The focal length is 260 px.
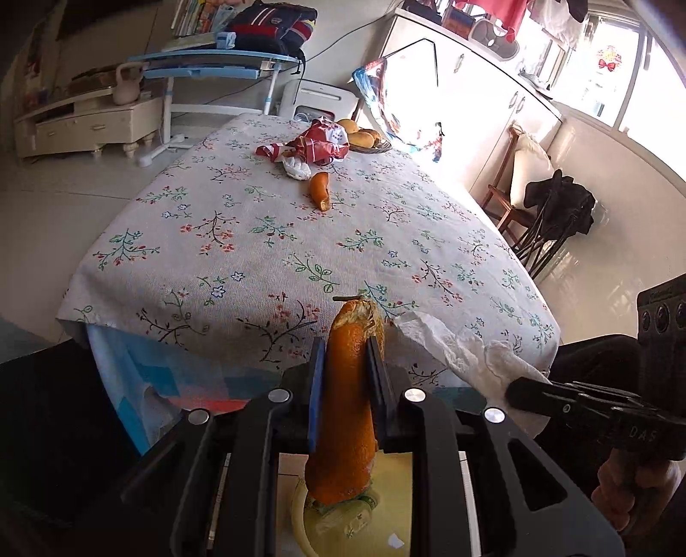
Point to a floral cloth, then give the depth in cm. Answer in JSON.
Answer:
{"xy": [257, 240], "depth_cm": 19.7}

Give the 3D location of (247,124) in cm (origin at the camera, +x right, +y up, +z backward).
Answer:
(-16.8, 27.4, -39.2)

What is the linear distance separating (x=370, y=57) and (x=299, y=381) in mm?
1547

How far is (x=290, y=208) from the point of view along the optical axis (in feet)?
0.798

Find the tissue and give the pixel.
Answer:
(450, 347)

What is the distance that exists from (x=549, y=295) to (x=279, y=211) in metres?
1.551

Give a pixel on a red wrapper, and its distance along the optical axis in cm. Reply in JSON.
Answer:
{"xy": [320, 144], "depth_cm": 29.3}

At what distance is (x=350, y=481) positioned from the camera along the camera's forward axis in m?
0.080

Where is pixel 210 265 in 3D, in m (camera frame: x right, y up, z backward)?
(-0.089, 0.009, -0.164)

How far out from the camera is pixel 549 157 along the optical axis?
1.153 metres

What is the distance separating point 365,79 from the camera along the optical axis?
927 mm

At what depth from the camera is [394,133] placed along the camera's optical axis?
3.682 feet

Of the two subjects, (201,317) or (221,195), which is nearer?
(201,317)

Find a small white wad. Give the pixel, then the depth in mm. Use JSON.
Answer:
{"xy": [297, 168], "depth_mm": 281}

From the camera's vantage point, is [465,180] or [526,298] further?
[465,180]

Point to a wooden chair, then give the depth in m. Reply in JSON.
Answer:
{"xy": [504, 200], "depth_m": 1.195}

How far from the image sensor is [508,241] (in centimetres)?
138.3

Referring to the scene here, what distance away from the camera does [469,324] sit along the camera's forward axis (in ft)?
0.652

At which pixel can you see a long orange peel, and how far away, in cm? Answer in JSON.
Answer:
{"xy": [347, 386], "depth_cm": 9.8}

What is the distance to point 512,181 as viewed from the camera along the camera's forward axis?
1.179m

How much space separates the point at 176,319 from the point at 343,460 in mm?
131

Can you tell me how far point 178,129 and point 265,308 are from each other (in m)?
1.654

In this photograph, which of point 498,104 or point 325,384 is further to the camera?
point 498,104
